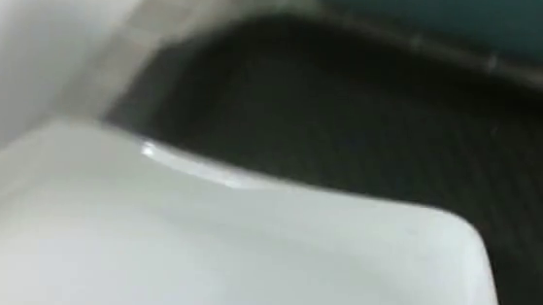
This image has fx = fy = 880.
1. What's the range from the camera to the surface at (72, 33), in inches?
21.6 in
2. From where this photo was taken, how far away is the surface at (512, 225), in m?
0.458 m
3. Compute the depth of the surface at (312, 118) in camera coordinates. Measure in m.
0.526 m
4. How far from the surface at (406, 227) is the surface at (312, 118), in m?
0.129 m
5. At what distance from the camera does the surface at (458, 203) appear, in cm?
47.3 cm
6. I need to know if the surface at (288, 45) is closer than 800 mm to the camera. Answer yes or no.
yes
